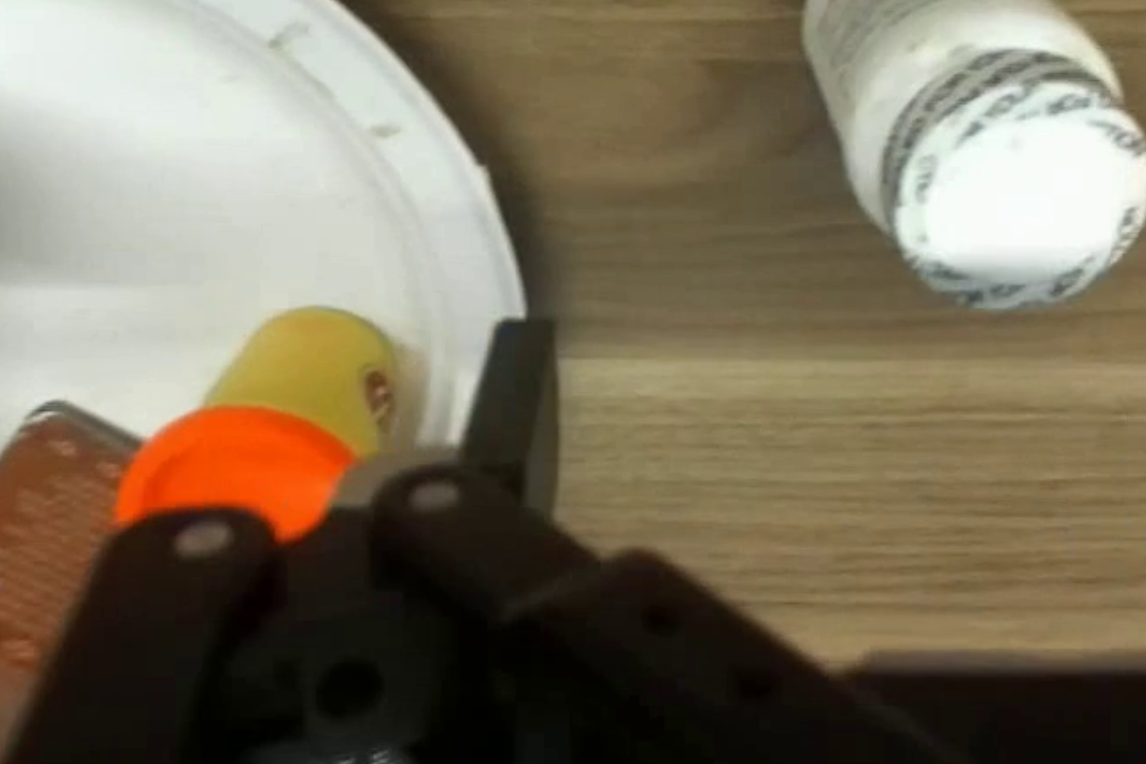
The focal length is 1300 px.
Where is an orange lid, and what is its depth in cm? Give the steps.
Location: (236, 458)
Edges: (132, 460), (339, 478)
Apparent size = sqrt((339 - 132)^2 + (478 - 460)^2) = 208 px
Actual size ≈ 4.0 cm
Distance from the camera = focal length * actual size / apparent size = 1300 * 4.0 / 208 = 25.0 cm
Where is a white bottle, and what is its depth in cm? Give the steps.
Location: (991, 139)
Edges: (861, 205), (1072, 22)
Apparent size = sqrt((1072 - 861)^2 + (205 - 22)^2) = 279 px
Actual size ≈ 4.4 cm
Distance from the camera = focal length * actual size / apparent size = 1300 * 4.4 / 279 = 20.5 cm
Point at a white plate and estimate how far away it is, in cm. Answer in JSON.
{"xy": [204, 169], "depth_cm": 28.1}
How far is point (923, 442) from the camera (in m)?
0.326
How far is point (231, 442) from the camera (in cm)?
25.2
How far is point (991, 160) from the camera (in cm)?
19.6
